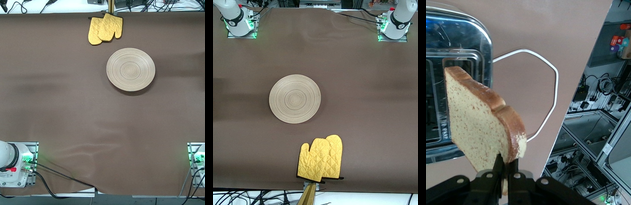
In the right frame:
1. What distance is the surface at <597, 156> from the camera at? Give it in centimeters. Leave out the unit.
134.8
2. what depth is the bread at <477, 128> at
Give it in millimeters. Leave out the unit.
171
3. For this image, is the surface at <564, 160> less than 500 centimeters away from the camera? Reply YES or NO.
YES
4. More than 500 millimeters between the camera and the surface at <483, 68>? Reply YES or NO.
NO
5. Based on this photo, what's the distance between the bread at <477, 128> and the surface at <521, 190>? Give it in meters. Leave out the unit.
0.093
